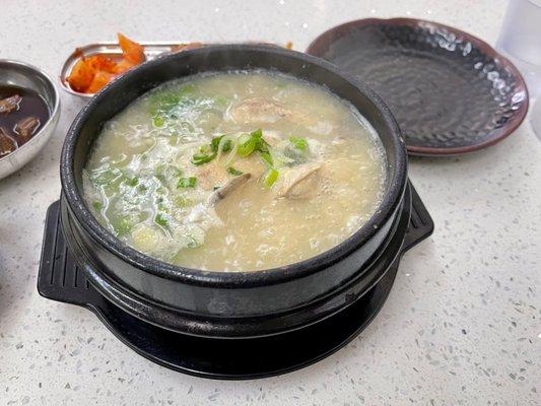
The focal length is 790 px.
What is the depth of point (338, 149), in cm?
45.3
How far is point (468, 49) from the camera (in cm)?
59.2
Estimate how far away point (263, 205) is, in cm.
42.0
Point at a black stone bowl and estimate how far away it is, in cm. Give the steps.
Position in the image: (228, 288)
Edge pixels: (61, 215), (405, 227)
Apparent size = √((405 - 61)² + (227 - 215)²) = 344 px
Actual size ≈ 16.5 cm
Distance = focal length · actual size / apparent size = 790 · 16.5 / 344 = 37.9 cm
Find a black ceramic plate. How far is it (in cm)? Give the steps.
Position in the image: (430, 81)
Edge pixels: (325, 32), (518, 124)
Apparent size = √((518 - 325)² + (124 - 32)²) = 214 px
Actual size ≈ 15.6 cm
Distance = focal length · actual size / apparent size = 790 · 15.6 / 214 = 57.6 cm
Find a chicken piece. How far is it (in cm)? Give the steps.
Position in the image: (259, 111)
Edge pixels: (230, 112), (290, 112)
Apparent size = 290 - 230 = 60 px
Actual size ≈ 3.6 cm
Distance = focal length · actual size / apparent size = 790 · 3.6 / 60 = 47.4 cm
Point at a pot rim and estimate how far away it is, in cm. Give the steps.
Position in the image: (233, 275)
Edge pixels: (63, 190), (404, 181)
Apparent size = √((404 - 63)² + (190 - 181)²) = 341 px
Actual size ≈ 16.0 cm
Distance = focal length · actual size / apparent size = 790 · 16.0 / 341 = 37.1 cm
